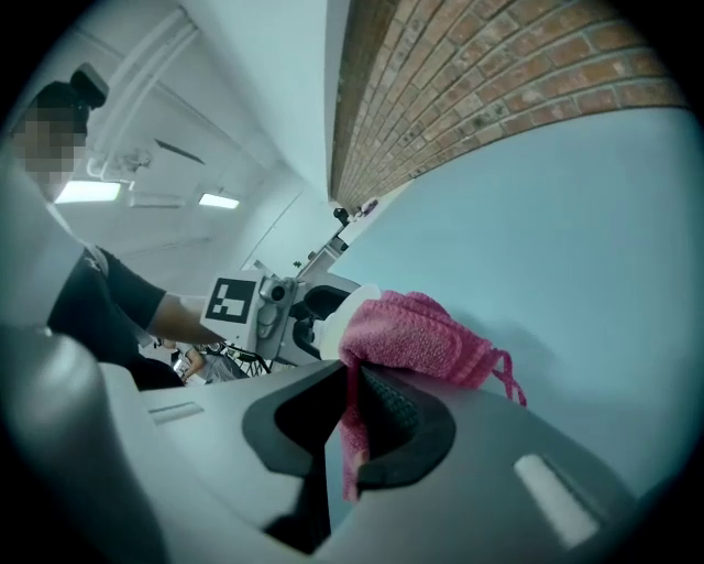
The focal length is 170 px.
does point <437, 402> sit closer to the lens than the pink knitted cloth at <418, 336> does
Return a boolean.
True
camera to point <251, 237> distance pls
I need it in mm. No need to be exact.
4118mm.
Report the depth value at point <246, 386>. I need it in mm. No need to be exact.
55mm.
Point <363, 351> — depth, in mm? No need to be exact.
98mm.
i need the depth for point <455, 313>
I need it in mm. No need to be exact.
175mm.
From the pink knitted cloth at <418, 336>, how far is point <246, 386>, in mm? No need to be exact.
89mm.
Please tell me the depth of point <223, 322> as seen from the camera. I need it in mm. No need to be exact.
146mm.
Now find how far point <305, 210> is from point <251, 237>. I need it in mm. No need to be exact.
1678mm.
